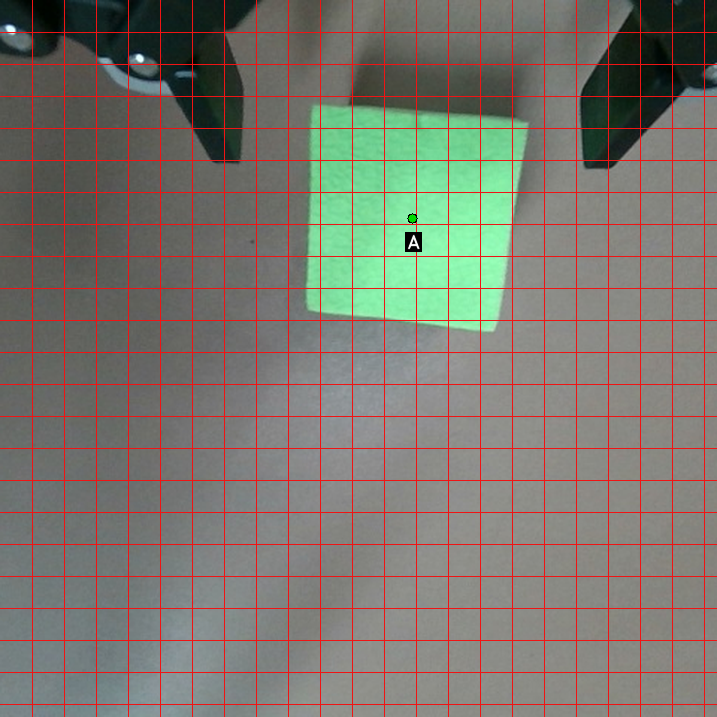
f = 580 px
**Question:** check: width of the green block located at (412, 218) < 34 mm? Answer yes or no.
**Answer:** No

